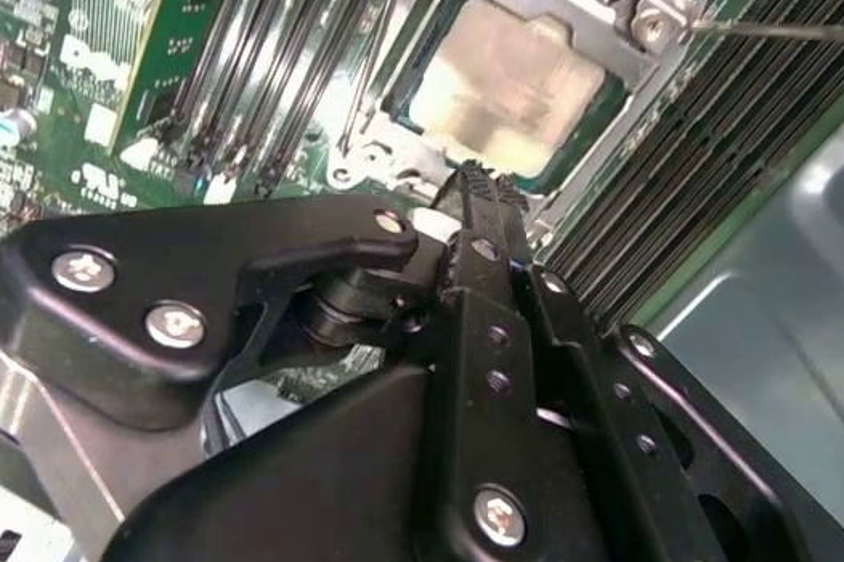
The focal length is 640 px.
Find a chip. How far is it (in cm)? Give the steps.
Location: (506, 92)
Edges: (436, 50), (573, 130)
Apparent size = sqrt((573 - 436)^2 + (130 - 50)^2) = 159 px
Real size ≈ 4.4 cm
Distance = focal length * real size / apparent size = 640 * 4.4 / 159 = 17.7 cm
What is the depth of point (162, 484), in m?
0.063
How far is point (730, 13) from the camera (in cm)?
16.7
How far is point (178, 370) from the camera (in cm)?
6.5
